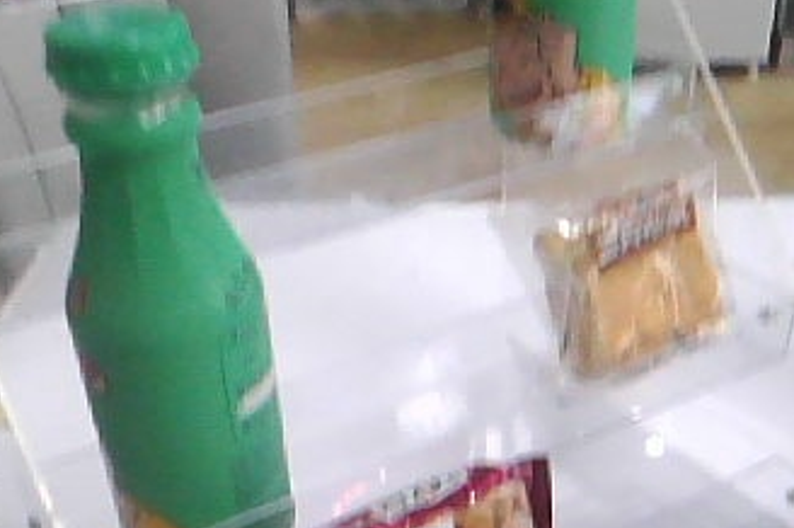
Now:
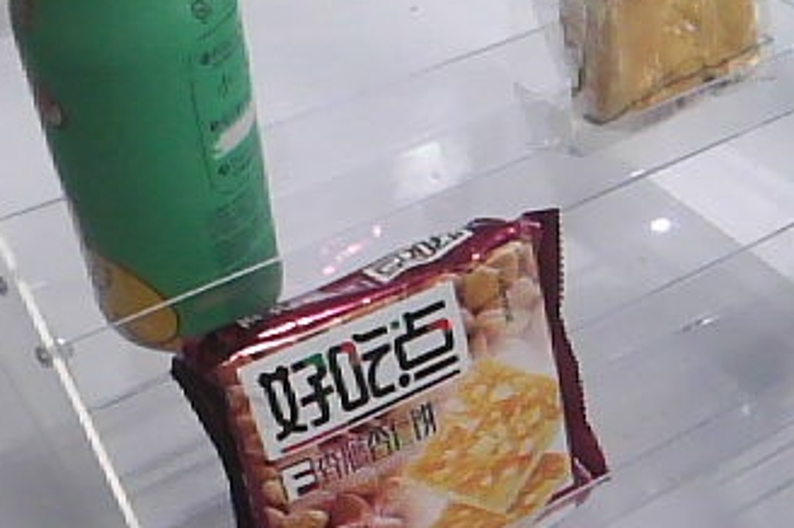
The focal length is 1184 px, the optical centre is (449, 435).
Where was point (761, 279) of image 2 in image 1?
[740, 510]
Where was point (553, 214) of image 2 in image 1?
[543, 460]
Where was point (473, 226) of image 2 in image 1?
[470, 470]
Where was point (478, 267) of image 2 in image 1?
[474, 506]
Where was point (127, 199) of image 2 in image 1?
[160, 451]
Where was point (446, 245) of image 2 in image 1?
[446, 486]
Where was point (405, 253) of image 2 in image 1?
[408, 492]
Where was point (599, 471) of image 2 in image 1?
out of view
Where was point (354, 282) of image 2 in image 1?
[361, 520]
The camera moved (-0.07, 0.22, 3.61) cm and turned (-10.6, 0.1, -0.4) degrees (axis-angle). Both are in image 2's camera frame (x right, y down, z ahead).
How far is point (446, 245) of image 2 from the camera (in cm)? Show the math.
In image 1: (446, 486)
Lens distortion: small
Corrected for the turn = (446, 486) rotated by (10.6, -0.1, 0.4) degrees = (444, 266)
Disparity in y = 266 - 245 = 21 px
Pixels from centre = 266 - 435 = -169 px
Depth = (focal length * move down - pixels from centre * move ahead) / disparity = (1184 * 0.22 - (-169) * 3.61) / 21 = (260.48 - (-610.09)) / 21 = 870.57 / 21 = 41.5 cm
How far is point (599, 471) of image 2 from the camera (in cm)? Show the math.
In image 1: out of view, so can't triangulate
Depth by eye ≈ 47.1 cm
